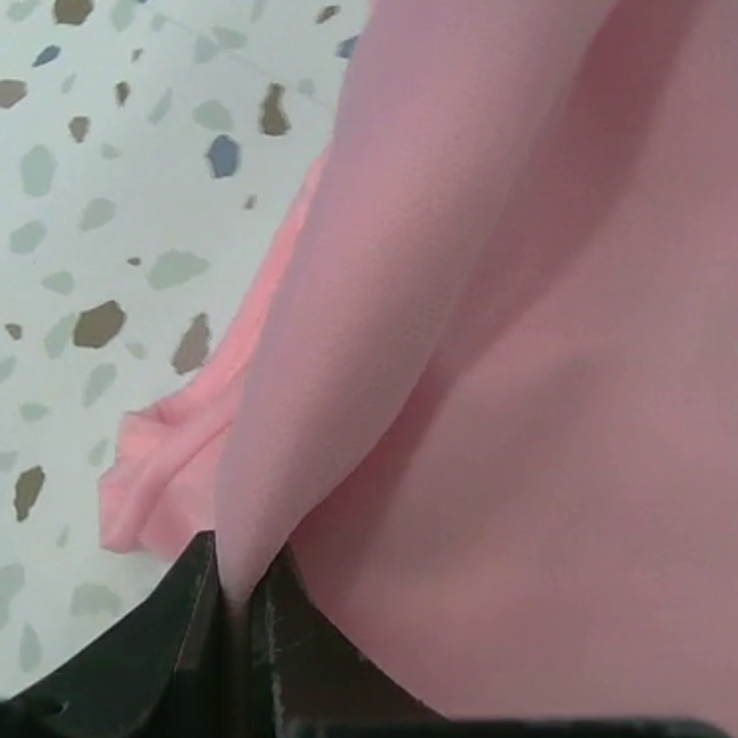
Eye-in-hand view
**Operator question: is the pink cloth at pixel (600, 533) to the gripper's left in this view? Reply YES or NO.**
NO

